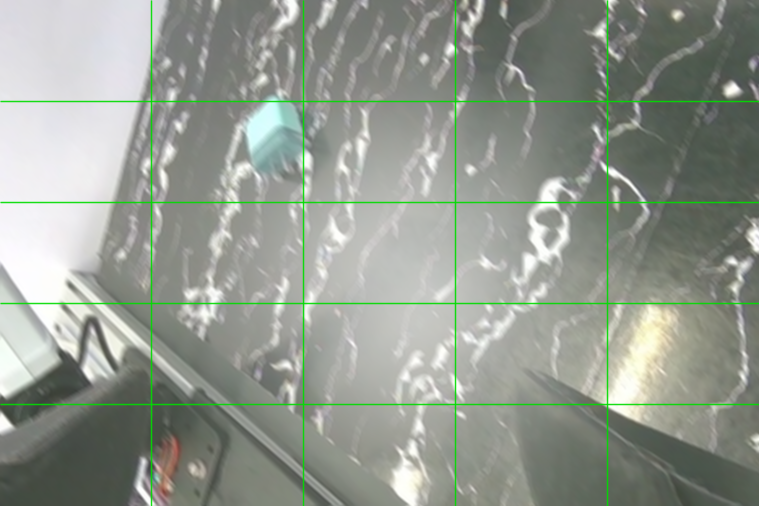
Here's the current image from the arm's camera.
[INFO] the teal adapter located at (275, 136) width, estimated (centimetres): 4.5
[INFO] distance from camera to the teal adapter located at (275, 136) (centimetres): 47.8
